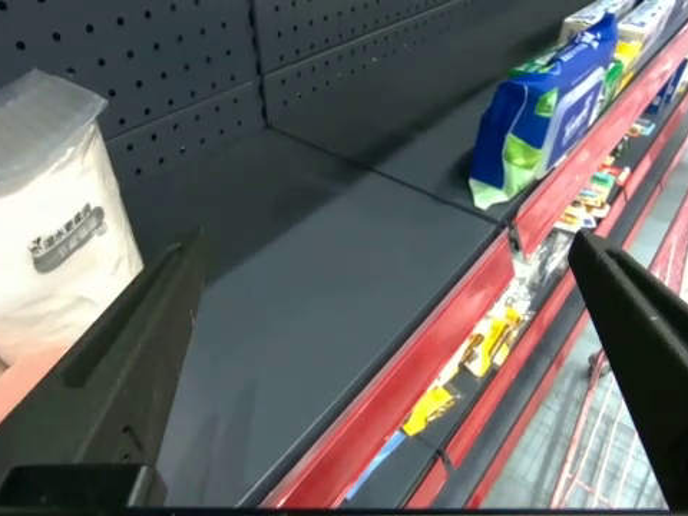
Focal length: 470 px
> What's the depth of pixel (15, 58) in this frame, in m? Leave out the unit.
0.368
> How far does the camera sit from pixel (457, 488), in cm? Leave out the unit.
99.4
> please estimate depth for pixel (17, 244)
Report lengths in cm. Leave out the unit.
19.3
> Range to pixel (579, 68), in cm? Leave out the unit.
38.5
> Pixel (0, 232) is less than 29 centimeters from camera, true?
Yes.
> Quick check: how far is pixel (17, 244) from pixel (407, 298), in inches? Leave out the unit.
9.2
